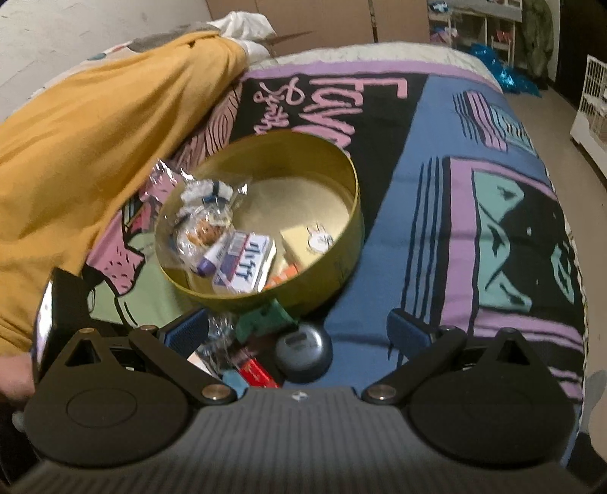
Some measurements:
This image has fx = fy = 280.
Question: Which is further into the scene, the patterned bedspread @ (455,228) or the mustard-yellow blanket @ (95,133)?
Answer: The mustard-yellow blanket is further.

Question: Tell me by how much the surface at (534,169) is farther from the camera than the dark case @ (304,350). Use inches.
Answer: 3.0 inches farther.

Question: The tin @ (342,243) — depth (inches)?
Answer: Roughly 10.9 inches from the viewpoint.

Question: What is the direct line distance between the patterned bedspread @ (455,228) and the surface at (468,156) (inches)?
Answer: Best guess: 5.9 inches.

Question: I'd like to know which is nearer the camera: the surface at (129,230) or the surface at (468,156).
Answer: That would be the surface at (468,156).

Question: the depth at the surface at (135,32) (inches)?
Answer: About 42.8 inches.

